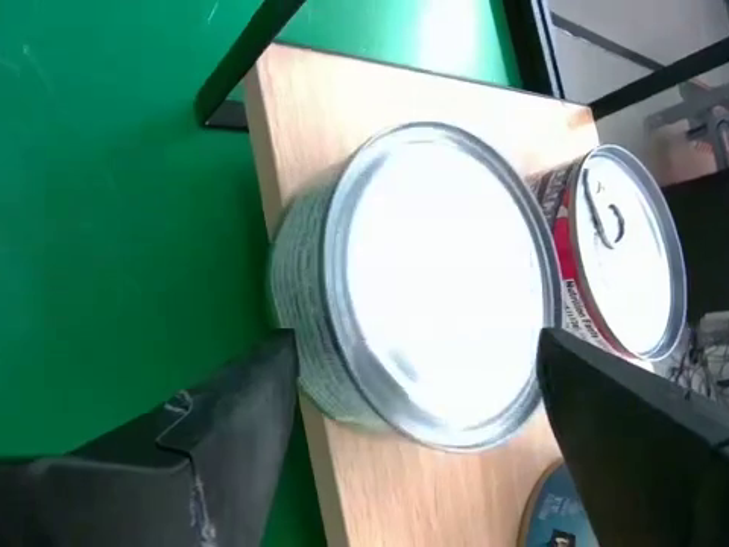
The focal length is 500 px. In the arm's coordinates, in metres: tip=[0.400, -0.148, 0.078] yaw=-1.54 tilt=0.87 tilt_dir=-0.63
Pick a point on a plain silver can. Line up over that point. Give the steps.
Plain silver can: pixel (422, 289)
Going straight down, the gripper lands at: (409, 356)
Error right in the image: about 0.005 m
Error up in the image: about 0.017 m
Image right, in the arm's axes = (cos(yaw), sin(yaw)) = (cos(-1.54), sin(-1.54)) = (0.031, -1.000)
Image up, in the arm's axes = (-sin(yaw), cos(yaw)) = (1.000, 0.031)
Move = error right * image right + error up * image up = 0.005 * (0.031, -1.000) + 0.017 * (1.000, 0.031) = (0.017, -0.004) m
Target = tip + move = (0.400, -0.148) + (0.017, -0.004) = (0.417, -0.152) m
Length of the move = sqrt(0.017^2 + (-0.004)^2) = 0.017 m
Lined up before the move (within 0.02 m)? 0.017 < 0.02, so yes
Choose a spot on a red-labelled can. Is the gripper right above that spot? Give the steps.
Red-labelled can: pixel (620, 259)
Going straight down, the gripper lands at: (409, 356)
Error right in the image: about 0.105 m
Error up in the image: about 0.044 m
Image right, in the arm's axes = (cos(yaw), sin(yaw)) = (cos(-1.54), sin(-1.54)) = (0.031, -1.000)
Image up, in the arm's axes = (-sin(yaw), cos(yaw)) = (1.000, 0.031)
Move = error right * image right + error up * image up = 0.105 * (0.031, -1.000) + 0.044 * (1.000, 0.031) = (0.047, -0.104) m
Target = tip + move = (0.400, -0.148) + (0.047, -0.104) = (0.447, -0.252) m
Length of the move = sqrt(0.047^2 + (-0.104)^2) = 0.114 m
Lined up (within 0.02 m)? 0.114 >= 0.02, so no
